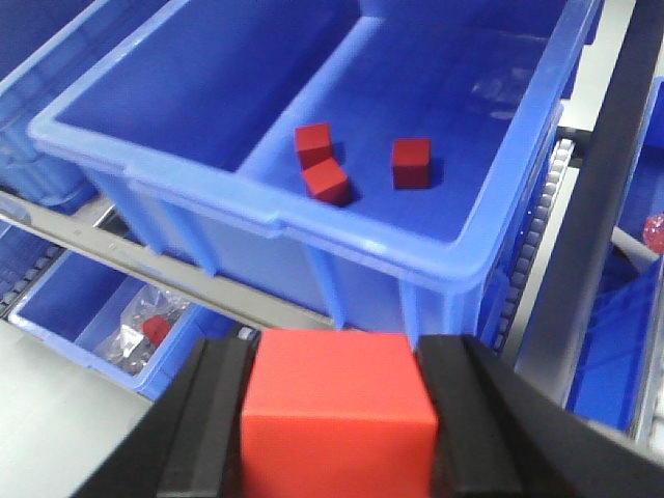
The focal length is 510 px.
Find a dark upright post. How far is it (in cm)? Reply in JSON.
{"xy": [591, 208], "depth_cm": 45.4}
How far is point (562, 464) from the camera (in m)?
0.07
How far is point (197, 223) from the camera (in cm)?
42.1
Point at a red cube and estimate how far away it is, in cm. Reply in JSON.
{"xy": [337, 420], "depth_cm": 8.8}
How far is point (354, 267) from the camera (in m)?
0.34
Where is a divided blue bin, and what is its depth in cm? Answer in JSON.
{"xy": [259, 213], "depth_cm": 31.2}
